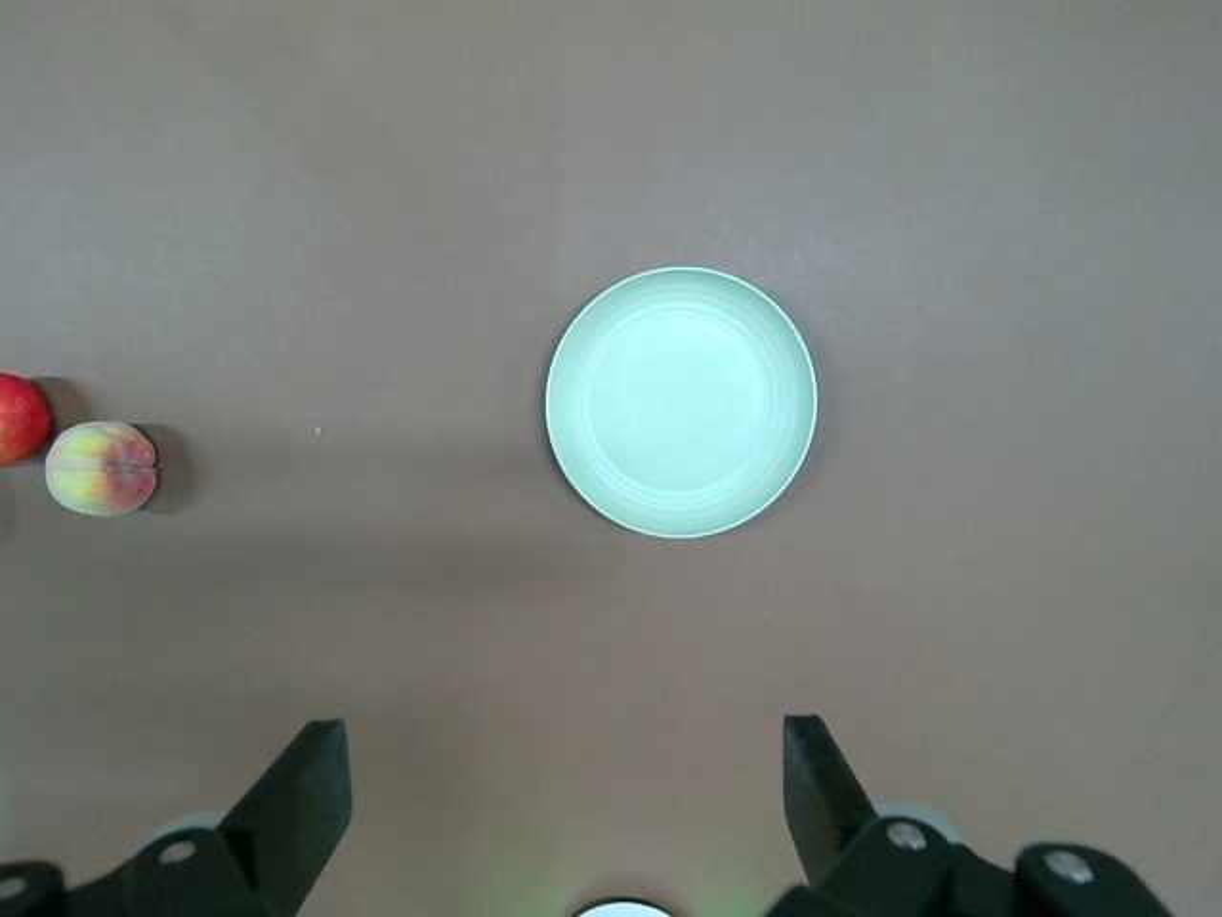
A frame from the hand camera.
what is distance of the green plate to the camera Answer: 62.4 centimetres
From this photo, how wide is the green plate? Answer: 22.5 centimetres
